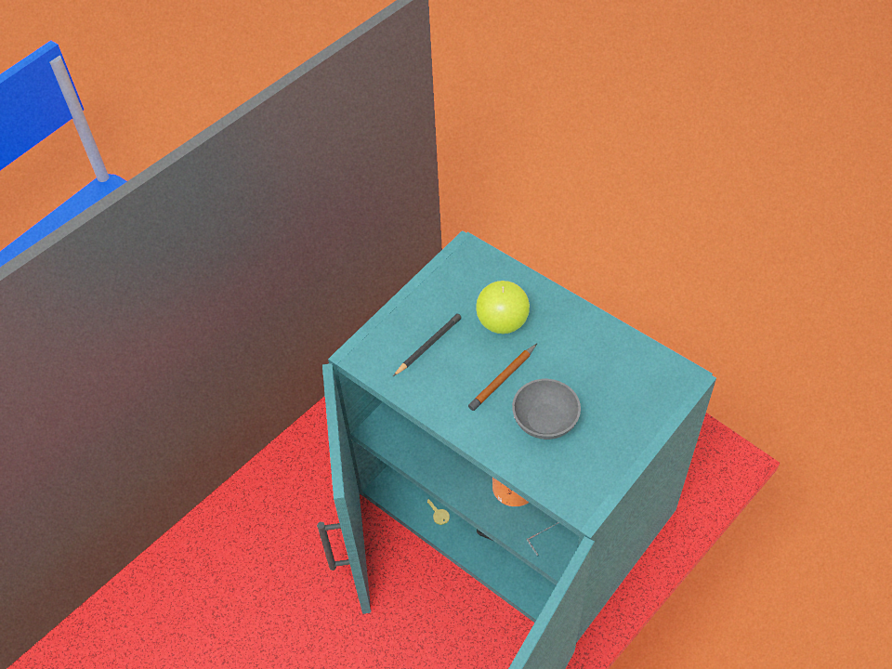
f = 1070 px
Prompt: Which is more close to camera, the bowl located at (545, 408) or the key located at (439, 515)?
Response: the bowl

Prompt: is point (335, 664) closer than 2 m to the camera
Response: yes

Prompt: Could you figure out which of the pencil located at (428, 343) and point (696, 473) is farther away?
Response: point (696, 473)

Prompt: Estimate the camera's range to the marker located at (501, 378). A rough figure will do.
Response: 1.5 m

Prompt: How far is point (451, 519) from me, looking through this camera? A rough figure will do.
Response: 1.8 m

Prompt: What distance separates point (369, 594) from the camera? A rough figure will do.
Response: 1.7 m

